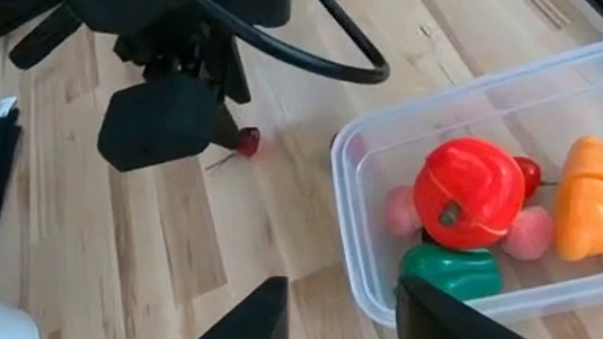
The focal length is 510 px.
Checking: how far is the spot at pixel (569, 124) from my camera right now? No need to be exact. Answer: about 338 mm
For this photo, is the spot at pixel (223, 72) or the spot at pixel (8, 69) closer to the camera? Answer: the spot at pixel (223, 72)
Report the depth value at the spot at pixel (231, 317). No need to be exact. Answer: about 82 mm
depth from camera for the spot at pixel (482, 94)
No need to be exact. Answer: about 278 mm
